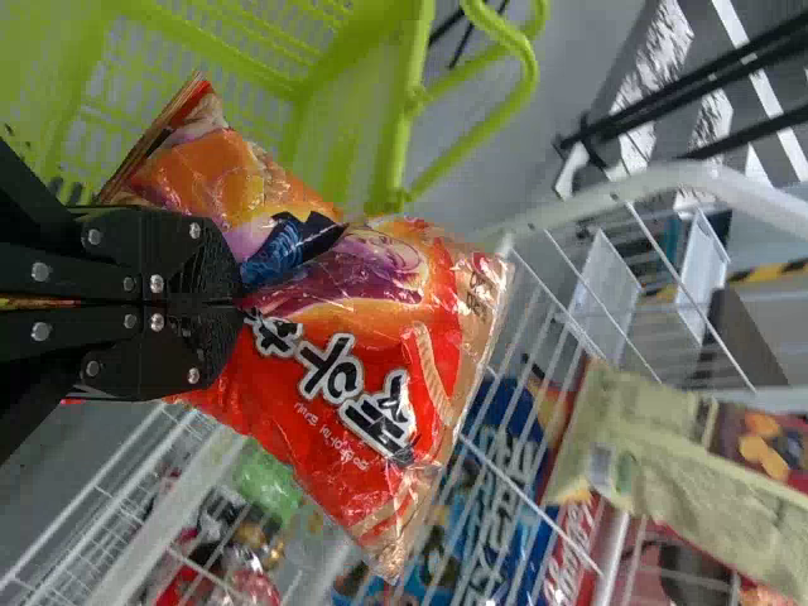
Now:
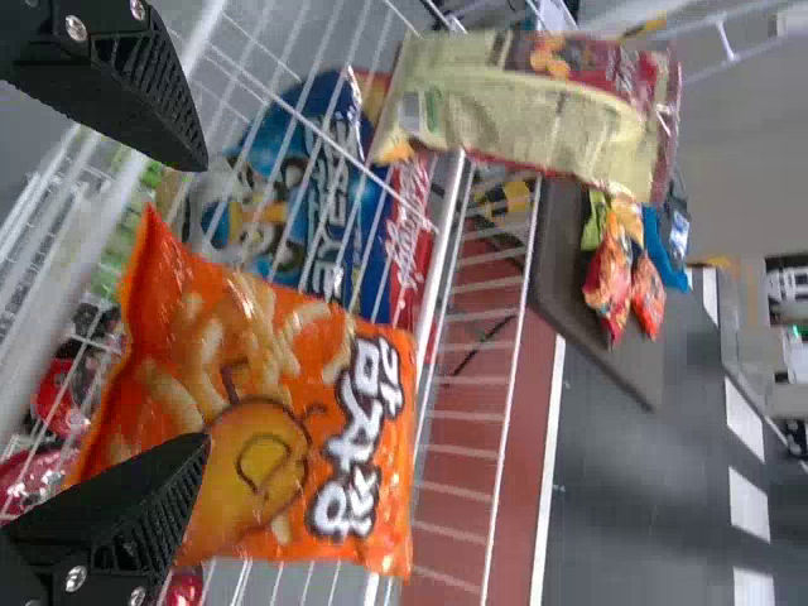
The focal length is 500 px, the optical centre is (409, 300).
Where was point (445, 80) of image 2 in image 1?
[641, 444]
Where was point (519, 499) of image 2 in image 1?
out of view
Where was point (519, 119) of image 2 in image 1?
[726, 516]
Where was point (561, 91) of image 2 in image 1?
[778, 497]
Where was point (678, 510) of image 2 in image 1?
out of view
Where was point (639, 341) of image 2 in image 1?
out of view
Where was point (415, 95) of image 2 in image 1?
[608, 453]
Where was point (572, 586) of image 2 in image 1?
out of view
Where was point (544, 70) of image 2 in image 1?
[757, 463]
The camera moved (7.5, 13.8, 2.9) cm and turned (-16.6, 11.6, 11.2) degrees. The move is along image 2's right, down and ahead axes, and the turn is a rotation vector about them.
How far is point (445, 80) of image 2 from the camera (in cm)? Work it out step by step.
Match in image 1: (641, 444)
Lens distortion: small
Corrected for the turn = (641, 444) rotated by (16.6, -11.6, -11.2) degrees = (530, 258)
Disparity in y = 258 − 80 = 178 px
Pixels from centre = 258 − 300 = -42 px
Depth = (focal length × move down − pixels from centre × move ahead) / disparity = (500 × 13.8 − (-42) × 2.9) / 178 = (6900 − (-121.8)) / 178 = 7021.8 / 178 = 39.4 cm
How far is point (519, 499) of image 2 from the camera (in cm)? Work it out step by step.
Match in image 1: out of view, so can't triangulate
Depth ≈ 222.1 cm
